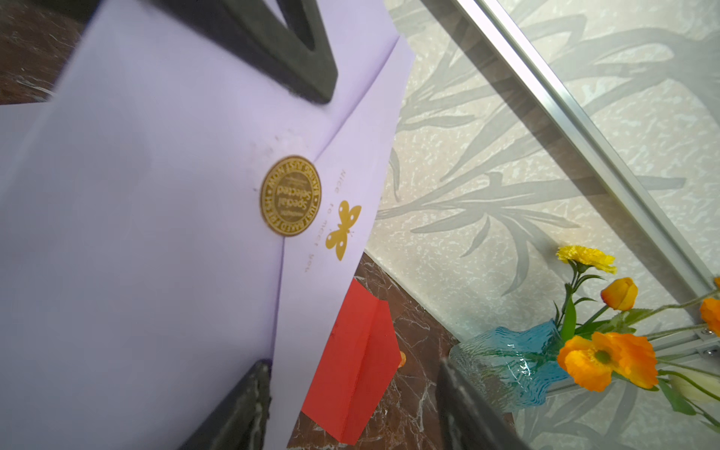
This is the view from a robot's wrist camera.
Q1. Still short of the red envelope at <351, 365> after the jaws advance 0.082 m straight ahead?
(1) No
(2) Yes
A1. 2

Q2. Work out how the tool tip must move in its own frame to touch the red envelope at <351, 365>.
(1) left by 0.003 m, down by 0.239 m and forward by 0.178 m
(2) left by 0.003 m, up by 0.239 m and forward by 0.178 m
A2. 1

